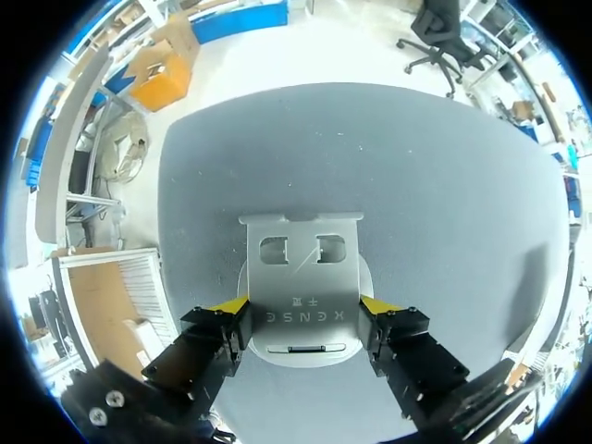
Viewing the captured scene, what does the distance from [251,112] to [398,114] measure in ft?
0.491

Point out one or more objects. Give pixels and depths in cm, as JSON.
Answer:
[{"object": "stand", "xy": [301, 278], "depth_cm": 10.4}]

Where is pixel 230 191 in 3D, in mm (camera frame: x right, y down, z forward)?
(-64, -32, 158)

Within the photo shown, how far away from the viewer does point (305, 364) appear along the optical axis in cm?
9.8

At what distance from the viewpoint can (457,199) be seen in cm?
15.9

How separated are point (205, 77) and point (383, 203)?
1.521m

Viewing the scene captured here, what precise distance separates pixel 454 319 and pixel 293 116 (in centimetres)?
27.8

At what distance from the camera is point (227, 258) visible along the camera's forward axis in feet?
0.512

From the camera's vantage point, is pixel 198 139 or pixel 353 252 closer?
pixel 353 252

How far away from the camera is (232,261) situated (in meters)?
0.156

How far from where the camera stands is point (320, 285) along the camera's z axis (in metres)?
0.103

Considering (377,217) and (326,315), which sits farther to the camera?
(377,217)

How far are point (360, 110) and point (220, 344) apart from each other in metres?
0.209

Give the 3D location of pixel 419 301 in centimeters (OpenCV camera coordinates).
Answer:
(11.2, 7.0, 15.7)

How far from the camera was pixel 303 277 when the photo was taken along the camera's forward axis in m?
0.105

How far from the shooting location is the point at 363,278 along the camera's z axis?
11.9 cm

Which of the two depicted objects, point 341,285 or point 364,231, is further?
point 364,231

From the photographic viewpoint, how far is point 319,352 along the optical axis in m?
0.096
